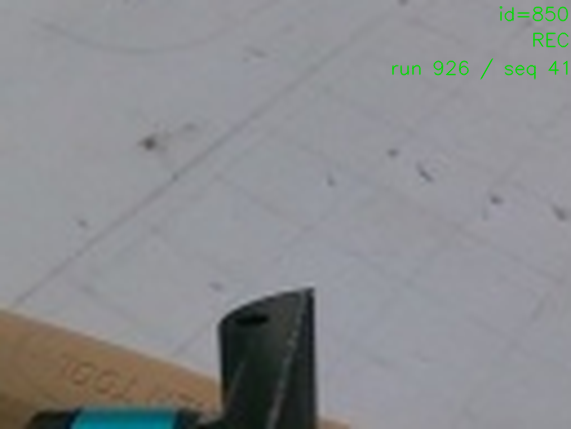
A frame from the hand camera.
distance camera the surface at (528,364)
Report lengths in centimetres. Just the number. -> 17.1
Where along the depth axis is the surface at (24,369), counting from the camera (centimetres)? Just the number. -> 14.9
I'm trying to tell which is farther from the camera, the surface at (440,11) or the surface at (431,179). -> surface at (440,11)
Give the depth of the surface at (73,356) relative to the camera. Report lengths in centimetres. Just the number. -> 15.0
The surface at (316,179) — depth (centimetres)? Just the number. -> 20.7
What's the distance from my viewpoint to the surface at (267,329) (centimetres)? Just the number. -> 9.4
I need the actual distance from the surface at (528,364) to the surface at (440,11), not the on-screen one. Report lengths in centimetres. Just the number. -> 11.7
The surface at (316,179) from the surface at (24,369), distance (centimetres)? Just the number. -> 8.0
